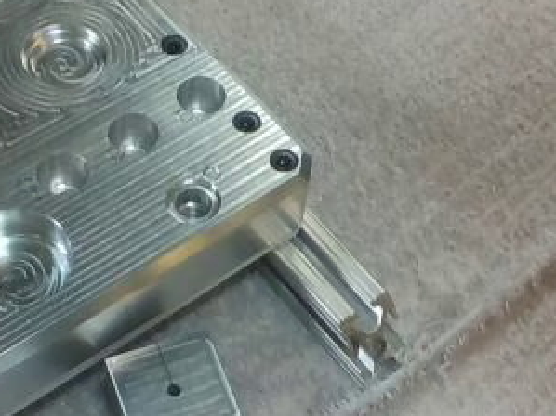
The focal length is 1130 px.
| estimated depth of the block at <173, 407> | 38.6 cm. |
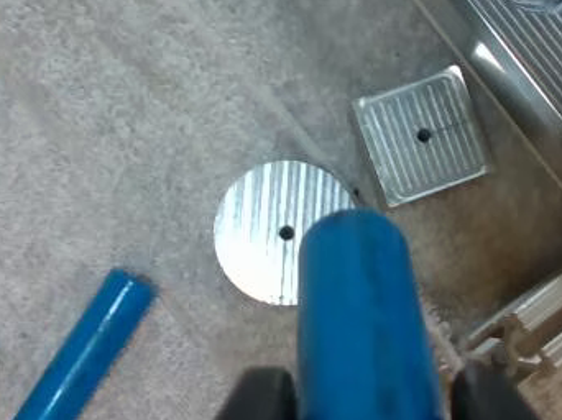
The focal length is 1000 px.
| estimated depth of the round grey metal disc at <258, 230> | 33.9 cm. |
